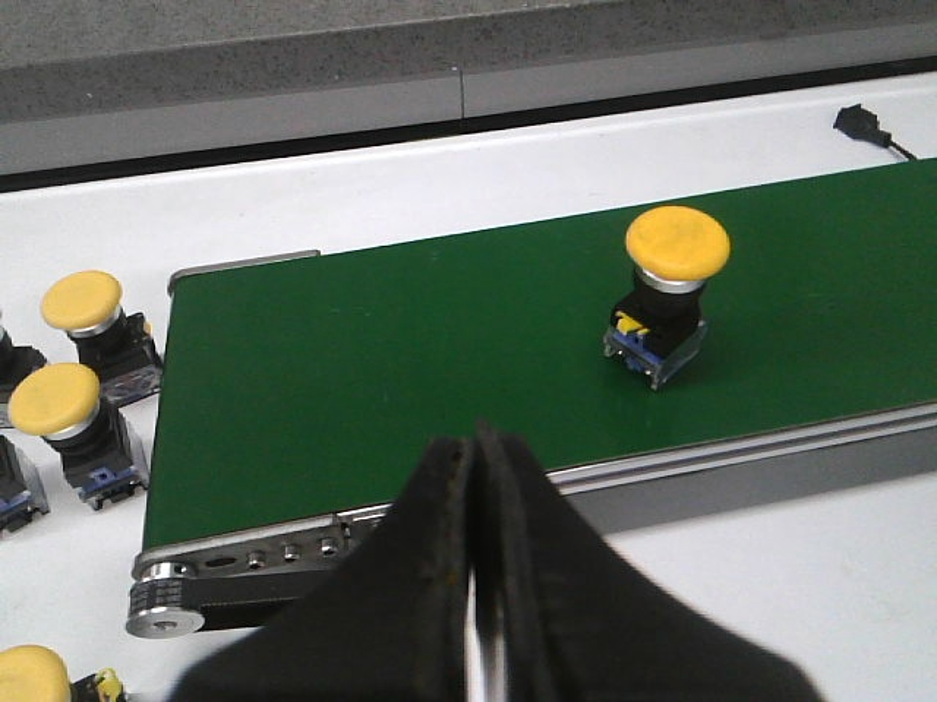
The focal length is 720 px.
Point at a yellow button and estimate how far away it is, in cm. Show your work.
Position in the image: (675, 242)
Edges: (625, 243), (728, 243)
Span in pixels = 728 − 625 = 103 px
Real span ≈ 3.7 cm
Distance from the camera = focal length × real span ÷ span in pixels = 720 × 3.7 ÷ 103 = 25.9 cm
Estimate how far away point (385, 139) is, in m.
0.56
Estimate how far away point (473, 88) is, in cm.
54.2
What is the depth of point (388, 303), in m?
0.36
